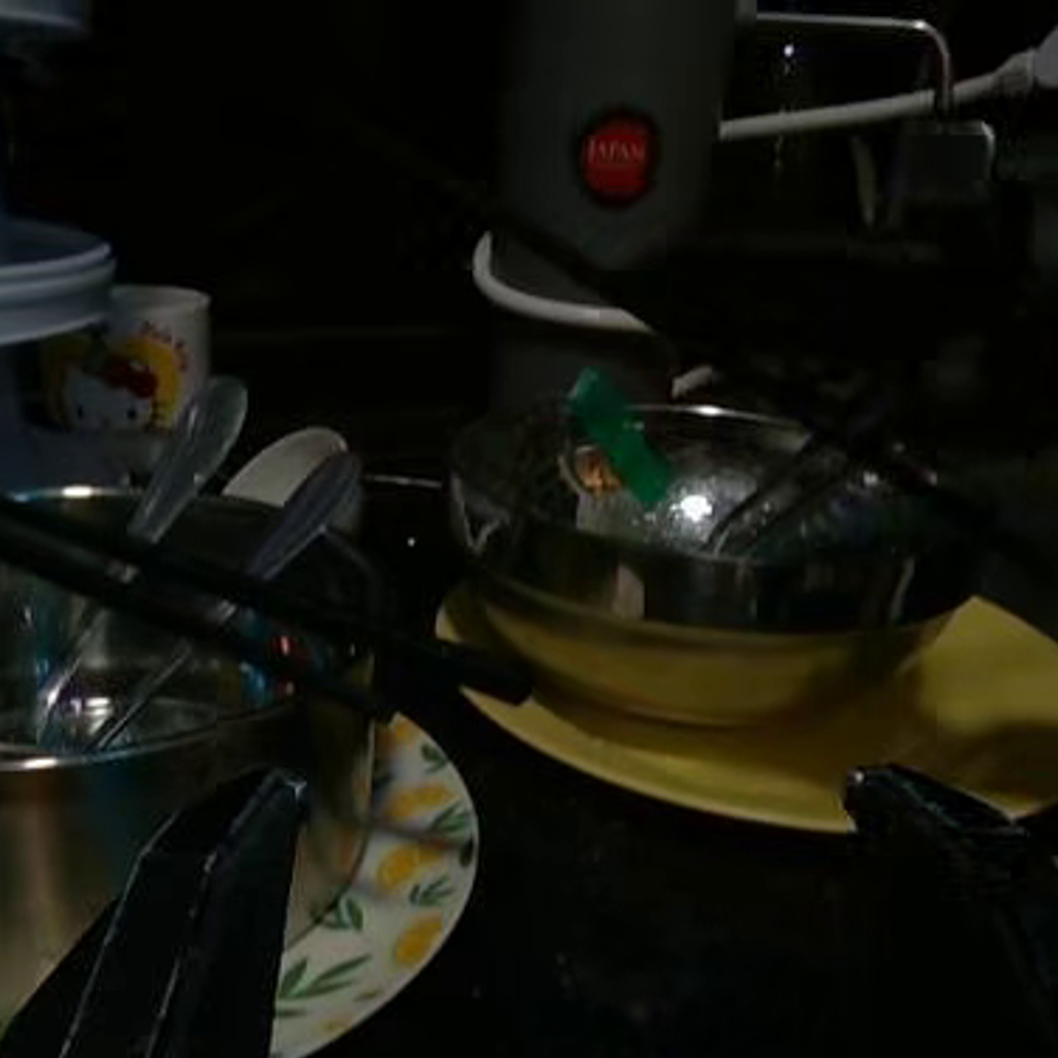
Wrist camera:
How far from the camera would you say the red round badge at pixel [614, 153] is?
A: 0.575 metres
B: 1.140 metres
A
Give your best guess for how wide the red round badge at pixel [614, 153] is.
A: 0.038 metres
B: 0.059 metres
A
